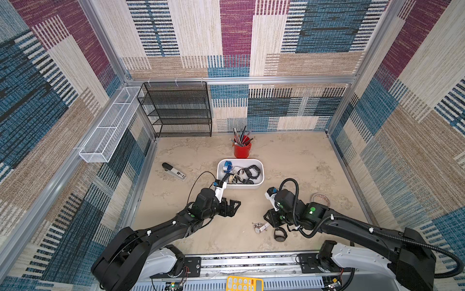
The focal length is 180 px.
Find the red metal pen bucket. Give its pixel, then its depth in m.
(242, 143), 1.068 m
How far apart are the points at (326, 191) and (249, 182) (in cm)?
40.9
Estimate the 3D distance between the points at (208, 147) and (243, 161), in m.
0.28
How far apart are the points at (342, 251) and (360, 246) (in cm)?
14.7
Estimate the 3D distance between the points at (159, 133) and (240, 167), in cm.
53.8
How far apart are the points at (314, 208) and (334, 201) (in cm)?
42.8
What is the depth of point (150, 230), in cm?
48.2
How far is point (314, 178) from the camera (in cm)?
101.7
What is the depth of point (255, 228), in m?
0.83
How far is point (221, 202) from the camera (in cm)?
76.1
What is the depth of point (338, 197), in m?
0.94
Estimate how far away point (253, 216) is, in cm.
88.7
